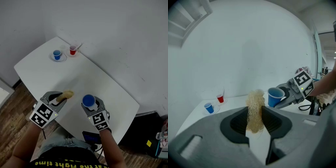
Question: Let me know how far beyond point (273, 95) point (232, 42) sits along the viewing direction.
Answer: Roughly 7.4 inches.

Question: Estimate the camera's range to point (269, 118).
Answer: Roughly 2.7 inches.

Question: Judge whether point (268, 119) lies more than 1.5 inches away from the camera.
Answer: Yes.

Question: What's the range from the camera to point (209, 94)?
Answer: Roughly 20.6 inches.

Question: Tell me the distance from the viewpoint to point (286, 108).
Answer: Roughly 13.2 inches.

Question: is point (230, 74) further away than 26 inches from cam
Answer: No.

Question: Straight-line distance, point (268, 119) to point (209, 94)?
Answer: Roughly 28.6 inches.

Question: Estimate how far point (273, 95) lies from point (286, 108) in the physical scene.
Answer: Roughly 10.2 inches.

